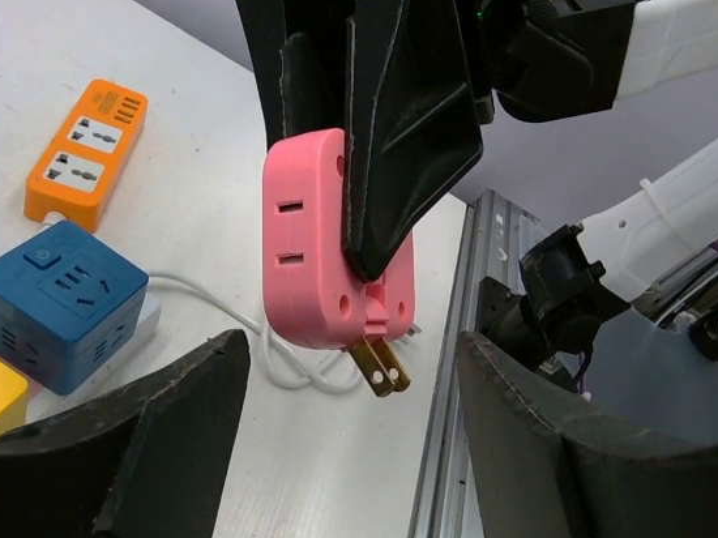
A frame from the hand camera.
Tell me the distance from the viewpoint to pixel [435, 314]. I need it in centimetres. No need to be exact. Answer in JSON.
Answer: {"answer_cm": 52}
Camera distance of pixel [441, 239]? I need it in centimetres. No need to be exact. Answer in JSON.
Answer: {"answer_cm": 61}
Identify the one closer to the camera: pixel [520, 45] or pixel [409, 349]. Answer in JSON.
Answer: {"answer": "pixel [520, 45]"}
